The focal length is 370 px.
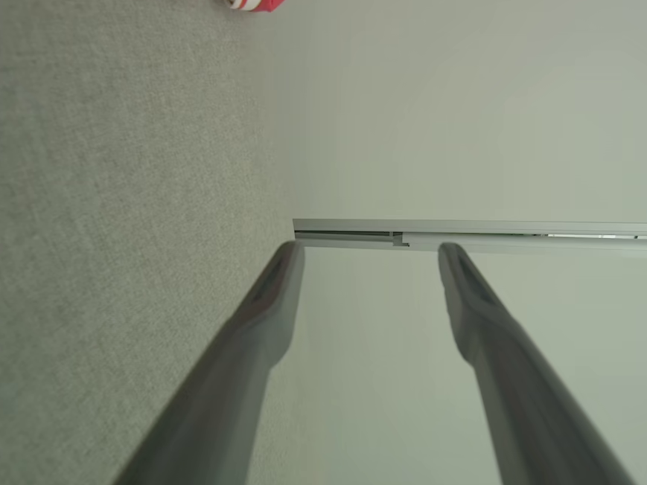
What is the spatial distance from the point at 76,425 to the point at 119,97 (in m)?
0.140

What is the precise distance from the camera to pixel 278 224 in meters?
0.390

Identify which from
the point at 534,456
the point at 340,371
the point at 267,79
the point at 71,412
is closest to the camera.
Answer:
the point at 534,456

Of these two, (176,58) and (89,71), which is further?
(176,58)

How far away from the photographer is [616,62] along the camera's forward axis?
20.24 inches

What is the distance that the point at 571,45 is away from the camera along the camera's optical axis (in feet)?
1.713

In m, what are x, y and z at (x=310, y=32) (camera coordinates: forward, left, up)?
(0.612, 0.023, 0.357)

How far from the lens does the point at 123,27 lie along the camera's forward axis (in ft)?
0.577

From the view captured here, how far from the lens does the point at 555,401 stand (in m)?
0.058

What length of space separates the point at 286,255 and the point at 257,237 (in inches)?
9.07

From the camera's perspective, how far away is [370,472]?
3.704 ft

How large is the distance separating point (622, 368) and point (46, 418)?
1.049 m

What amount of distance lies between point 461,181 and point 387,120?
184mm

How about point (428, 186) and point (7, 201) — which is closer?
point (7, 201)

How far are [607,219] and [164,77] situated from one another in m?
0.772

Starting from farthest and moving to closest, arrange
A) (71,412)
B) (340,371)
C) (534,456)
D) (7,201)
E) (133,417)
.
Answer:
(340,371) > (133,417) > (71,412) > (7,201) > (534,456)

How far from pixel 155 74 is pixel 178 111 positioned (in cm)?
2.3

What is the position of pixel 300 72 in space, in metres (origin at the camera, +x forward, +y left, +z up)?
(0.645, 0.040, 0.301)

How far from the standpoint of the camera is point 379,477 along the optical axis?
1131 millimetres

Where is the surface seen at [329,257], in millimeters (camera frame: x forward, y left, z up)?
(822, -15, -33)

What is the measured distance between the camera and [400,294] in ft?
2.702

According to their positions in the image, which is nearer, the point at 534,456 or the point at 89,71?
the point at 534,456

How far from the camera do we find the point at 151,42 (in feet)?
0.633
